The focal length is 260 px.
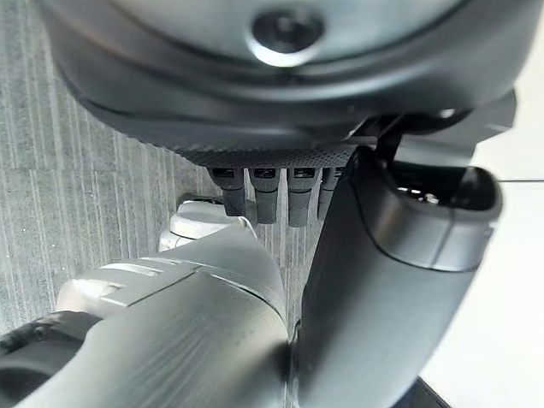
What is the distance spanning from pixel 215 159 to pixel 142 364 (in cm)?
6.8

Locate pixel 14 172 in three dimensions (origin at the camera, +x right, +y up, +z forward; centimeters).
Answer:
(-45.4, 5.5, 48.1)

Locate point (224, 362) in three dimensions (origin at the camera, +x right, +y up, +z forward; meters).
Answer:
(-0.014, -0.046, 0.074)

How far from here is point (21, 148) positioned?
47.7 centimetres

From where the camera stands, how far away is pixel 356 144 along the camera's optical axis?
0.070 meters

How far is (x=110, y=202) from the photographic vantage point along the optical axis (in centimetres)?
52.7

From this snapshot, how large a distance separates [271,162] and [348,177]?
49 mm

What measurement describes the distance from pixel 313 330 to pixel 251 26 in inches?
2.78

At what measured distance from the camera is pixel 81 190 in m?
0.511

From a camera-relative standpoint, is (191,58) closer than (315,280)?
Yes

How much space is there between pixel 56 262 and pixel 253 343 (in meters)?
0.607

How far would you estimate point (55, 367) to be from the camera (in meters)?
0.068

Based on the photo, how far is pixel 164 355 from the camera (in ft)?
0.222

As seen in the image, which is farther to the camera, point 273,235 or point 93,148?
point 273,235

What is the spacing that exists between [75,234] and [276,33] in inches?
24.28

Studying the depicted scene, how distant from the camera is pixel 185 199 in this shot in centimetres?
56.0

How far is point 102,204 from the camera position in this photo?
52.4 cm

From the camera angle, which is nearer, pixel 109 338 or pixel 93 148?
pixel 109 338

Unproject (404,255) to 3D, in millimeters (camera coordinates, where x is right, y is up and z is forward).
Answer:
(26, -10, 49)

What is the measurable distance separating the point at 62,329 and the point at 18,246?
59.1 centimetres

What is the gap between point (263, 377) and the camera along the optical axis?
0.079m

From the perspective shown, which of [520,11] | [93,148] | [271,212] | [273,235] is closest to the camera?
[520,11]

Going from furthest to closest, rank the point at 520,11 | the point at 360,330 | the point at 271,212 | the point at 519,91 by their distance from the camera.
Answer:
the point at 519,91
the point at 271,212
the point at 360,330
the point at 520,11
